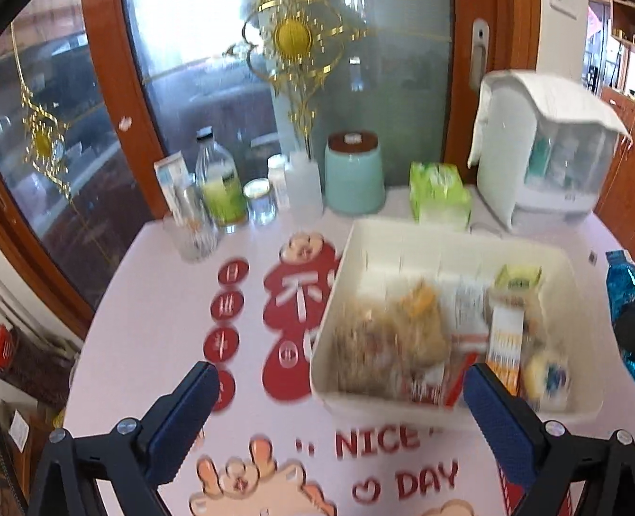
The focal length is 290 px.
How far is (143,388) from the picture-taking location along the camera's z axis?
335 millimetres

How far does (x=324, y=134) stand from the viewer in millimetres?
553

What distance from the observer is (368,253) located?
428 millimetres

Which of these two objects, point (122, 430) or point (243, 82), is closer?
point (122, 430)

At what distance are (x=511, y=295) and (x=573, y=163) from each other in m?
0.30

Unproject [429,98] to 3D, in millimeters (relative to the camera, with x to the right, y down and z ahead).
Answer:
(219, -329, 498)

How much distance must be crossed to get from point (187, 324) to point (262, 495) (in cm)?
27.1

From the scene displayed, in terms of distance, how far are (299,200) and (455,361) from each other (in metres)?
0.37

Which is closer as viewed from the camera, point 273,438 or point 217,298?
point 273,438

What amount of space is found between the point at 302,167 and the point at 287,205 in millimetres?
101

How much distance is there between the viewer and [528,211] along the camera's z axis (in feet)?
1.39

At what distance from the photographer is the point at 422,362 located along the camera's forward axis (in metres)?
0.29

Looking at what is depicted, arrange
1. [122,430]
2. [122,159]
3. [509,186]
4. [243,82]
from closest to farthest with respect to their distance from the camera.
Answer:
[122,430] < [509,186] < [243,82] < [122,159]

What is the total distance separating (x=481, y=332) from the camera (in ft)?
0.95

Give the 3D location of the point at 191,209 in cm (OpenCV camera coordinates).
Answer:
(-24.4, -9.7, 52.3)

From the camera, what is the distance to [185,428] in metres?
0.07

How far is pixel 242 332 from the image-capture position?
38.9 cm

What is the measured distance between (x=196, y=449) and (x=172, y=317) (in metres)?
0.22

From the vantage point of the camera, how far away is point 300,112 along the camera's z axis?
0.51 metres

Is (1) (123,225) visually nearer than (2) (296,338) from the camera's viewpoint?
No

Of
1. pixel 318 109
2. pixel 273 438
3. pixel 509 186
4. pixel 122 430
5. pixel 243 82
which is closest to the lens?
pixel 122 430

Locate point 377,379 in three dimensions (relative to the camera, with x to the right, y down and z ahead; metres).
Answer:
(0.062, 0.126, 0.280)

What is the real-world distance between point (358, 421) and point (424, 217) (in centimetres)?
35.2
